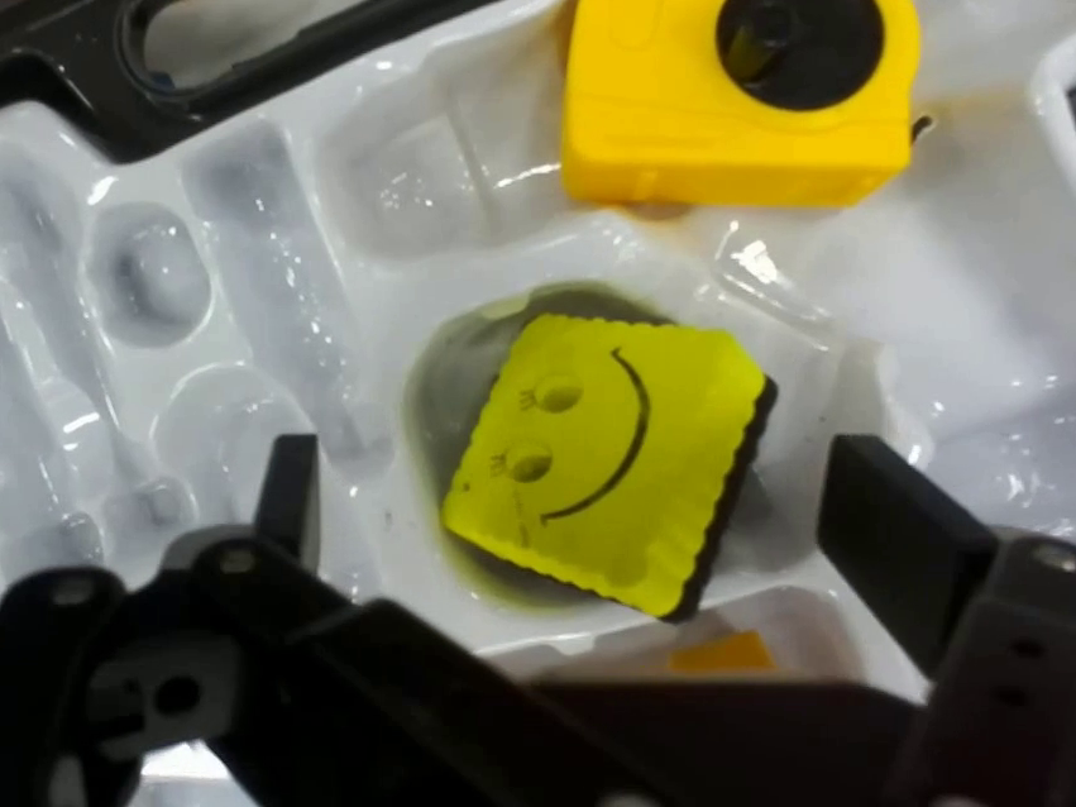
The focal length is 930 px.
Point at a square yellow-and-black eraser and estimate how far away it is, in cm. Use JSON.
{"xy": [611, 466], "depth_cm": 17.0}
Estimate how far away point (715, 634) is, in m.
0.18
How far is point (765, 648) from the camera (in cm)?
18.0
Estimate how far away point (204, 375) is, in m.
0.19
